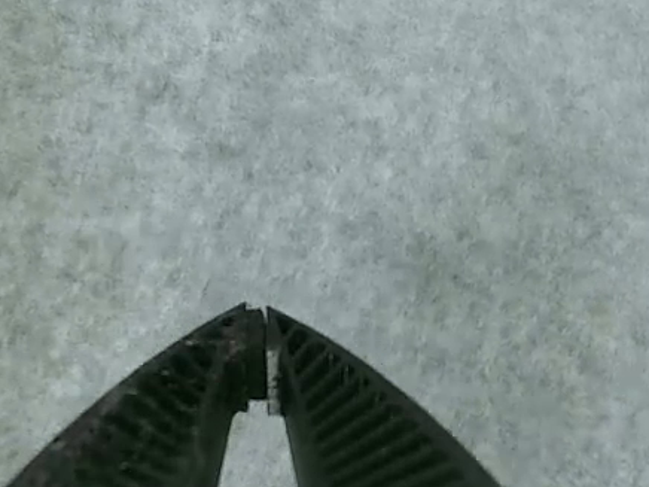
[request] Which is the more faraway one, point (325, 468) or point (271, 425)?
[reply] Point (271, 425)
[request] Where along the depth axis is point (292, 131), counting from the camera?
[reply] 253mm
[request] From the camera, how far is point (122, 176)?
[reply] 234mm
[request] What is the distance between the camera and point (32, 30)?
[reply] 232mm
